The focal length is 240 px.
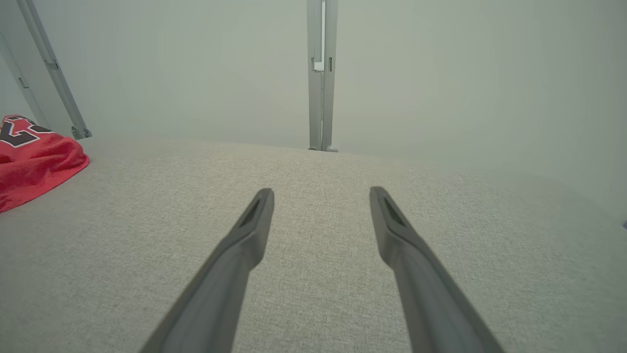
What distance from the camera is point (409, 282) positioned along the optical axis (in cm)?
6.9

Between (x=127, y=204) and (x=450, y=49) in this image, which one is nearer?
(x=127, y=204)

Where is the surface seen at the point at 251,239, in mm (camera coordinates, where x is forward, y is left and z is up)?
(80, 20, -21)

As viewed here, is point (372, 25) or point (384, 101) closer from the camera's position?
point (372, 25)

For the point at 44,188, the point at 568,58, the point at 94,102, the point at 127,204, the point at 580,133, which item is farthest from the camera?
the point at 94,102

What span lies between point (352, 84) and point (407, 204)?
0.472m

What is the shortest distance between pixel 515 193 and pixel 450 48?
414mm

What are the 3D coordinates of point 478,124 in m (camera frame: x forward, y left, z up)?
(0.645, -0.448, 0.139)

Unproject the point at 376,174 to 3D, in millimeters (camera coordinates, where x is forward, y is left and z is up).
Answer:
(383, -101, 2)

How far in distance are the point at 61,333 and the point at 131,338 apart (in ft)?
0.207

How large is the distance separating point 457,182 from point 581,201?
180mm

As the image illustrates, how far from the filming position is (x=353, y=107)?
709 millimetres

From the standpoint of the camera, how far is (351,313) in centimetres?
19.3

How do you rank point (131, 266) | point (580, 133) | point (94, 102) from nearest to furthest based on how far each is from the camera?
1. point (131, 266)
2. point (580, 133)
3. point (94, 102)

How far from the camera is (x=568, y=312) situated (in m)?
0.193

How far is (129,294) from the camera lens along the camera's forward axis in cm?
20.6

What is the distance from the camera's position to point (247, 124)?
0.808 m

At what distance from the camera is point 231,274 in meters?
0.068

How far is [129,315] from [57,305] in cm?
7.4

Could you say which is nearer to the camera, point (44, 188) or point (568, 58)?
point (44, 188)

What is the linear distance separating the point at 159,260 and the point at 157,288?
0.031 meters

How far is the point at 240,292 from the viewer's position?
0.070 meters

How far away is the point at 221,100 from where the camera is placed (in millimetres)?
787
